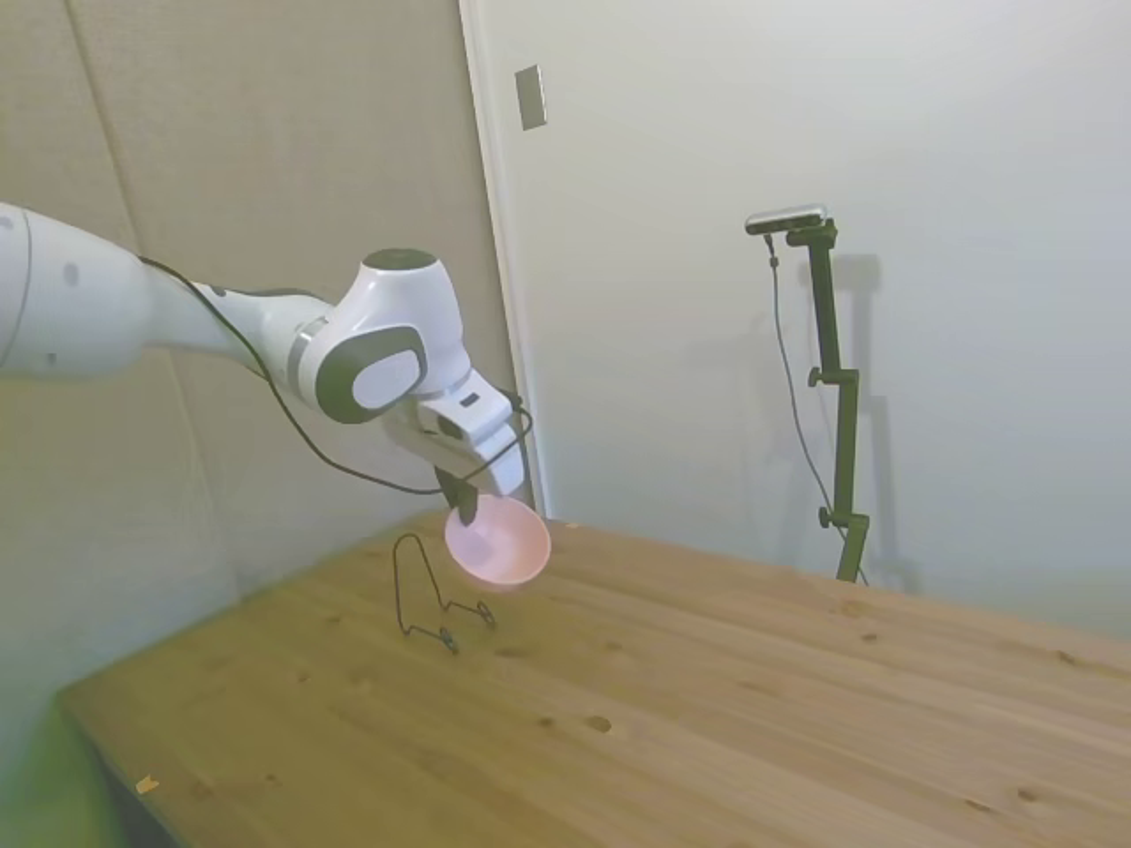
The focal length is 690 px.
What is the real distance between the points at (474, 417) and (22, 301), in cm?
37.0
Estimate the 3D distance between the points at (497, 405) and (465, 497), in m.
0.16
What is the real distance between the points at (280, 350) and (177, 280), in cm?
9.8
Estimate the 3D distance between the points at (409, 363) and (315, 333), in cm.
8.4
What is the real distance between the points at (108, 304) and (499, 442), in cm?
36.1
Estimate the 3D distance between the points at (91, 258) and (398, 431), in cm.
40.7
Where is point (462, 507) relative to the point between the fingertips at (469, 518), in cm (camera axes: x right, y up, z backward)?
-0.4, 1.7, 2.9
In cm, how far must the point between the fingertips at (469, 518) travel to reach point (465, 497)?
5.4
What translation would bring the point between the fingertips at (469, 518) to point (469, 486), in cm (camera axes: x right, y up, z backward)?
0.7, 4.4, 4.9
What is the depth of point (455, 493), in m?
0.82
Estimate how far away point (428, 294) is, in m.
0.64
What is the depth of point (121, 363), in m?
0.47
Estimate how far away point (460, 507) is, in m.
0.83
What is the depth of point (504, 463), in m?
0.72
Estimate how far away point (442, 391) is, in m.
0.70
